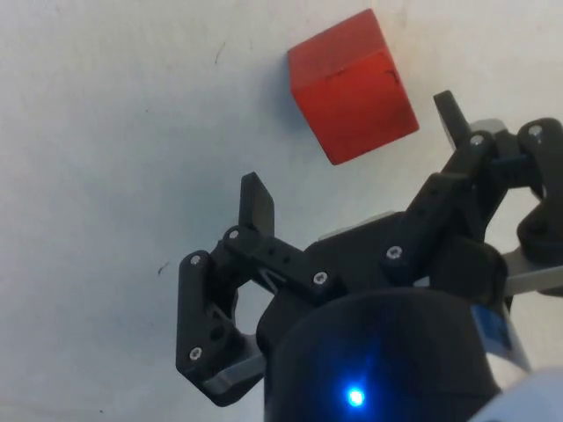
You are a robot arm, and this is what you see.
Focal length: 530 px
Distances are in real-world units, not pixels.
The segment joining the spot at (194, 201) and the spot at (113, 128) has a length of 70mm.
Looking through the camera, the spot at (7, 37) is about 284mm away.
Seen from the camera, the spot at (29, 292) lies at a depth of 412mm.
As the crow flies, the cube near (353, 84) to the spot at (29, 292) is 303mm.
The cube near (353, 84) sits 249mm from the camera.
